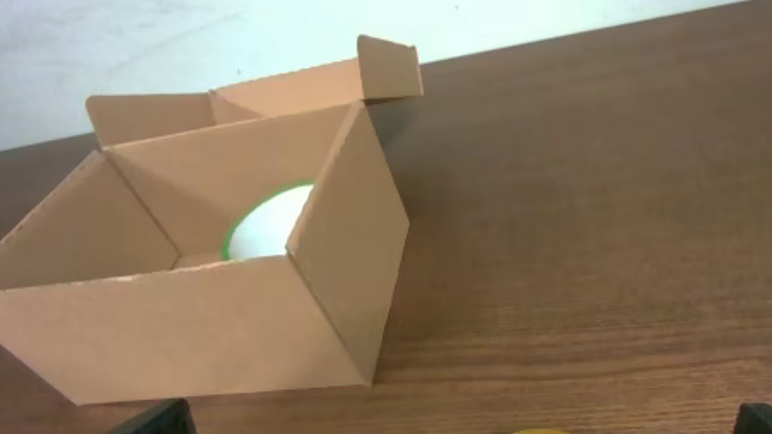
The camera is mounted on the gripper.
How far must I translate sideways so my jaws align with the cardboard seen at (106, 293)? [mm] left 169
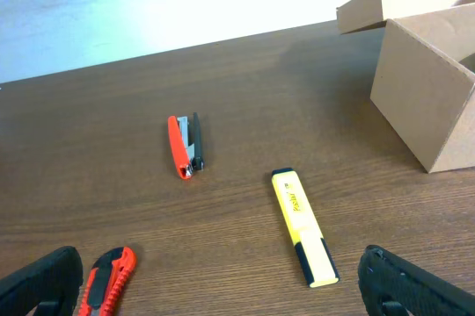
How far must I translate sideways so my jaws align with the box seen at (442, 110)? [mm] right 186
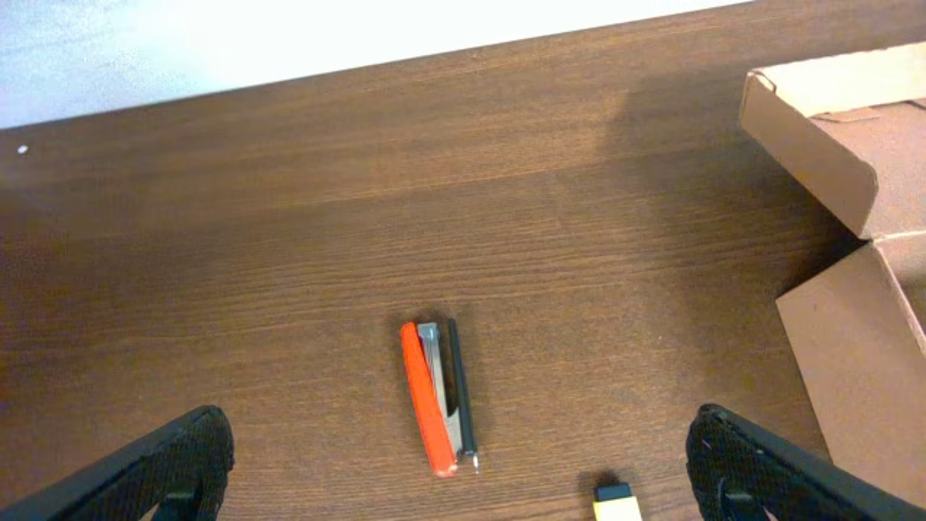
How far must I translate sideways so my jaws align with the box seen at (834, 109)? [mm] right 266
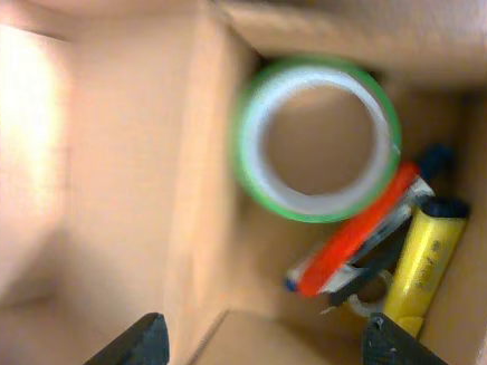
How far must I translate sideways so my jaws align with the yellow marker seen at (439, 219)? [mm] right 92
